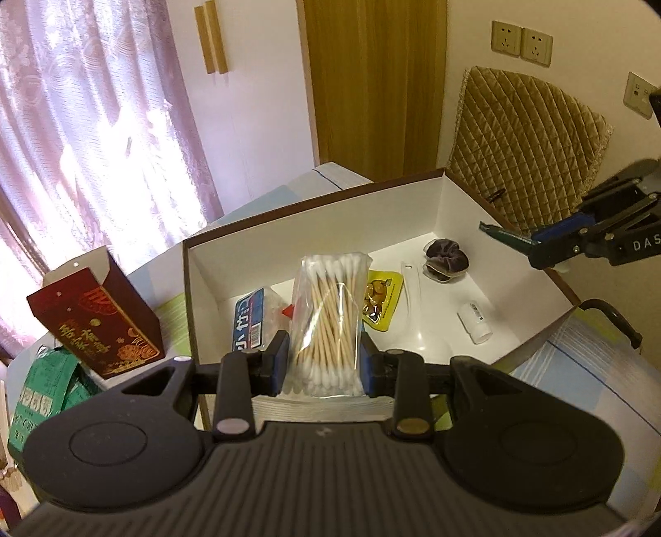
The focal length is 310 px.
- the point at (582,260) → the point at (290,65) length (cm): 92.4
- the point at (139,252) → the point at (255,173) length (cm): 80.8
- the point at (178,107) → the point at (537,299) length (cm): 130.4
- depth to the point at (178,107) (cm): 103.5
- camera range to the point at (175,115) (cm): 104.7
